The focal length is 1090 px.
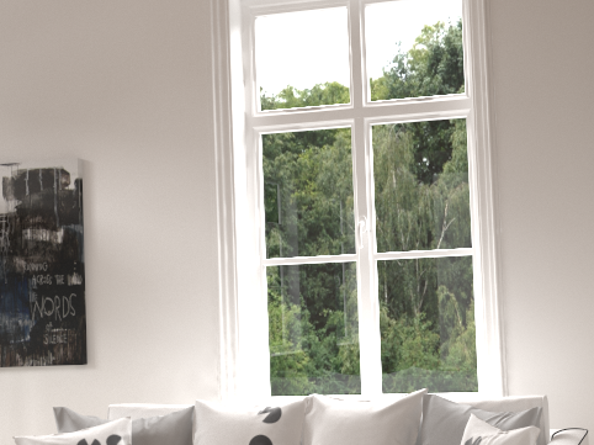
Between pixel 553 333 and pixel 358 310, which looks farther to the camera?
pixel 358 310

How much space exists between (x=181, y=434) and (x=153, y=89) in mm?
1612

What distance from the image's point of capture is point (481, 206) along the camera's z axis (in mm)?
4385

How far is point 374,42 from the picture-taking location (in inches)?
188

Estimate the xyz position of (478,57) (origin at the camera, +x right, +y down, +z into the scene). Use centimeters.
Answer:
(74, -68, 443)

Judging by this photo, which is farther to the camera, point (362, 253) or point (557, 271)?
point (362, 253)

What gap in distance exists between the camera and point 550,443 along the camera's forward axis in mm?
3563

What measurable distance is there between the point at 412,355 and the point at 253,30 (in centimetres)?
161

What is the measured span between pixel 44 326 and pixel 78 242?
0.40m

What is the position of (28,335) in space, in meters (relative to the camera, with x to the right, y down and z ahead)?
(-1.18, 0.50, 4.98)

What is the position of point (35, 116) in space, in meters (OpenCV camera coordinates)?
(-1.17, -0.47, 5.08)

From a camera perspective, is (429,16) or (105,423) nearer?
(105,423)

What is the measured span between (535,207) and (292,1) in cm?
146

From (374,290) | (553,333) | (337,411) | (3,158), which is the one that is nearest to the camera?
(337,411)

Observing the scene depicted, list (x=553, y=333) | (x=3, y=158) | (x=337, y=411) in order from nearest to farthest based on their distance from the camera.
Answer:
(x=337, y=411) → (x=553, y=333) → (x=3, y=158)

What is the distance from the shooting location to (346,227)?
15.6 ft

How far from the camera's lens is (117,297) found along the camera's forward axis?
4.89m

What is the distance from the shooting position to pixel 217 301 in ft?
15.5

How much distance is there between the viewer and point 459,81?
183 inches

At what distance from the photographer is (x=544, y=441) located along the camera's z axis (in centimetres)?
370

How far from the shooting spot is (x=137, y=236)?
487 cm

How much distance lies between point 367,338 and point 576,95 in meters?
1.35

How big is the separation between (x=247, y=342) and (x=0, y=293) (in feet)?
3.76
